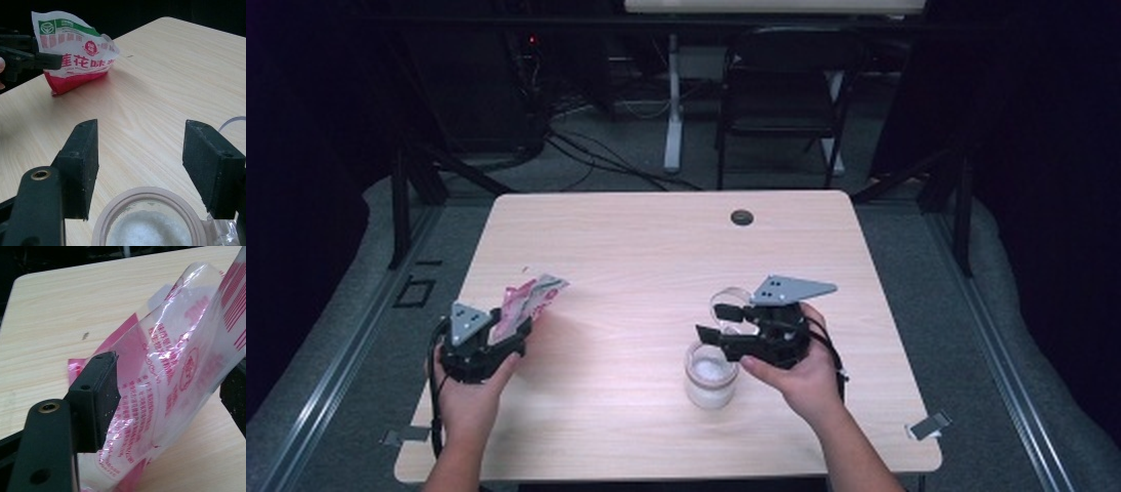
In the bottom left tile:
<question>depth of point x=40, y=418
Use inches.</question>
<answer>I'd say 2.8 inches.</answer>
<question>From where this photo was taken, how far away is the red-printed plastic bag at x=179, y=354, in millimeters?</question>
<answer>Roughly 95 millimeters from the viewpoint.</answer>
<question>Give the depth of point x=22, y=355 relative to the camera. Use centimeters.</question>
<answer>Roughly 28.1 centimeters.</answer>
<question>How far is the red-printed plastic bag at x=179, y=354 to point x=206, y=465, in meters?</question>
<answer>Somewhere around 0.113 meters.</answer>
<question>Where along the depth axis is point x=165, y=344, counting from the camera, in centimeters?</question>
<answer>Point x=165, y=344 sits about 10.1 centimeters away.</answer>
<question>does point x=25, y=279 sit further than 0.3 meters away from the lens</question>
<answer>Yes.</answer>
